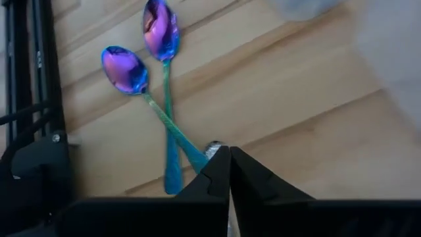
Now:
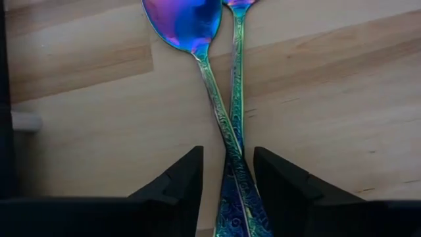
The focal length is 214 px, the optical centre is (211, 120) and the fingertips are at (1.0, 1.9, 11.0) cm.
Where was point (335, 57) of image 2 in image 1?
[213, 73]
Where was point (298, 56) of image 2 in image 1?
[197, 77]
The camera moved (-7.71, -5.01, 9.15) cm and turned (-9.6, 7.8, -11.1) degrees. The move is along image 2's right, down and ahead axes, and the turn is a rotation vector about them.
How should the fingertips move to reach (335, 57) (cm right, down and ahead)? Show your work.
In image 1: (213, 73)
Lens distortion: small
With the camera's turn undone = (213, 73) rotated by (9.6, -7.8, 11.1) degrees = (196, 32)
Disparity in x = 196 − 335 = -139 px
Pixels from centre = 196 − 211 = -15 px
Depth = (focal length × move right − pixels from centre × move ahead) / disparity = (214 × (-7.71) − (-15) × 9.15) / (-139) = (-1649.94 − (-137.25)) / (-139) = -1512.69 / (-139) = 10.9 cm
Right of the camera = (x − centre x) × depth / focal length = (335 − 211) × 10.9 / 214 = 6.3 cm
Down from the camera = (y − centre y) × depth / focal length = (57 − 120) × 10.9 / 214 = -3.2 cm
From the fingertips = (right, down, depth) − fingertips = (6.3, -3.2, 10.9) − (1.0, 1.9, 11.0) = (5.3, -5.1, -0.1) cm
Between the fingers? no
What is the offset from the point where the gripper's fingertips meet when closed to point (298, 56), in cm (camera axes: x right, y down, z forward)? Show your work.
In image 1: (197, 77)
Lens distortion: small
With the camera's turn undone = (197, 77) rotated by (9.6, -7.8, 11.1) degrees = (179, 32)
Disparity in x = 179 − 298 = -119 px
Pixels from centre = 179 − 211 = -32 px
Depth = (focal length × move right − pixels from centre × move ahead) / disparity = (214 × (-7.71) − (-32) × 9.15) / (-119) = (-1649.94 − (-292.8)) / (-119) = -1357.14 / (-119) = 11.4 cm
Right of the camera = (x − centre x) × depth / focal length = (298 − 211) × 11.4 / 214 = 4.6 cm
Down from the camera = (y − centre y) × depth / focal length = (56 − 120) × 11.4 / 214 = -3.4 cm
From the fingertips = (right, down, depth) − fingertips = (4.6, -3.4, 11.4) − (1.0, 1.9, 11.0) = (3.6, -5.3, 0.4) cm
Between the fingers? no
